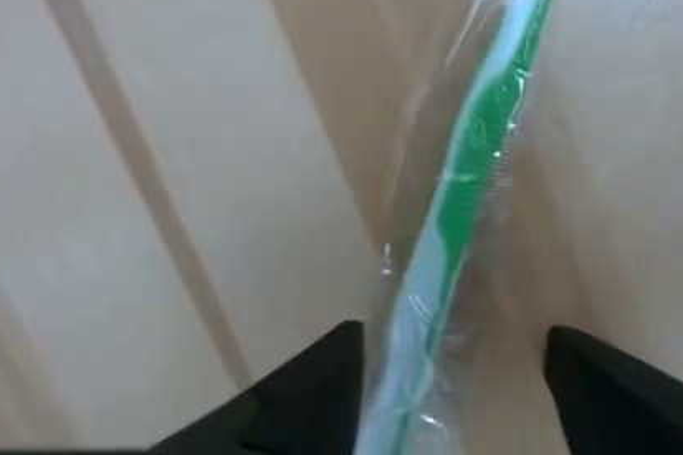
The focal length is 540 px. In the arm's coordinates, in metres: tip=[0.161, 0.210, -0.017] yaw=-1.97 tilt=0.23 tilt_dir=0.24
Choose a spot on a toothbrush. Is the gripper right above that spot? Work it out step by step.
Toothbrush: at (485, 119)
Where the gripper would land: (458, 343)
Offset right in the picture ≈ 0.004 m
Offset up in the picture ≈ 0.044 m
Picture right, in the arm's axes = (cos(yaw), sin(yaw)) = (cos(-1.97), sin(-1.97)) = (-0.389, -0.921)
Picture up, in the arm's axes = (-sin(yaw), cos(yaw)) = (0.921, -0.389)
Move = offset right × picture right + offset up × picture up = 0.004 × (-0.389, -0.921) + 0.044 × (0.921, -0.389) = (0.039, -0.021) m
Goal = tip + move = (0.161, 0.210) + (0.039, -0.021) = (0.200, 0.189) m
Length of the move = √(0.039² + (-0.021)²) = 0.044 m
Lined up (within 0.02 m)? 0.044 ≥ 0.02, so no
